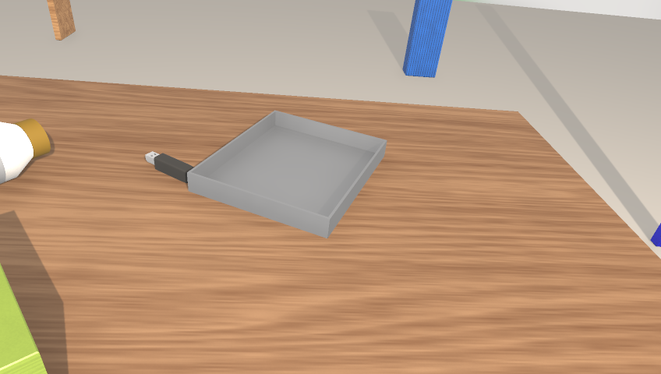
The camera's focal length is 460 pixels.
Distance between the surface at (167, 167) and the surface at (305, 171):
116 millimeters
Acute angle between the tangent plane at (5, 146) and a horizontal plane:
60 degrees
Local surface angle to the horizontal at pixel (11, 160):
89 degrees
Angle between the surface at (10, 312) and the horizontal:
0 degrees
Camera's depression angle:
33 degrees
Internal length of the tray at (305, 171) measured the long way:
140 millimeters
